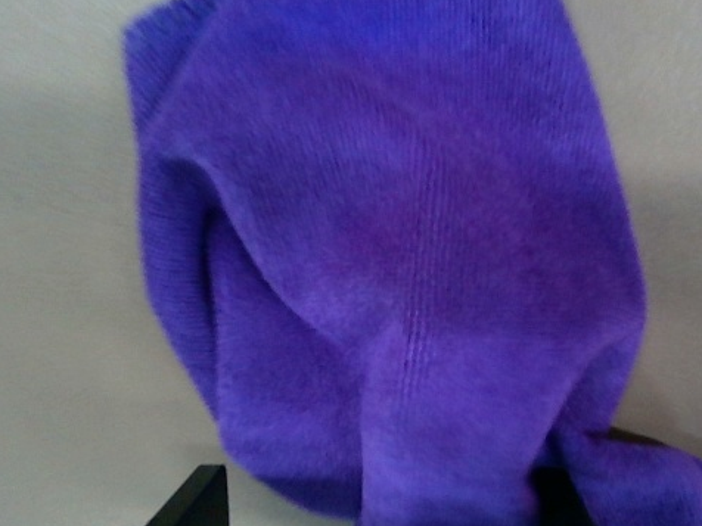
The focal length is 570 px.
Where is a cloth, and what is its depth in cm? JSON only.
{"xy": [409, 290], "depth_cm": 11.0}
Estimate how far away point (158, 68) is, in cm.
12.5
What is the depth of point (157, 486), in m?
0.162
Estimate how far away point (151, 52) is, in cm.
12.4
